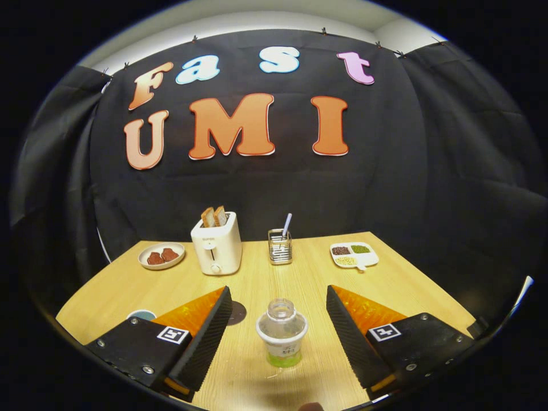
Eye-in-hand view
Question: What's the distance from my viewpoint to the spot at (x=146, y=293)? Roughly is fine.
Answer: about 15 inches

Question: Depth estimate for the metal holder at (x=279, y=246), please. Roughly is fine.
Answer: about 24 inches

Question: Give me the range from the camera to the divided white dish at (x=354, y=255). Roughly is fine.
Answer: about 22 inches

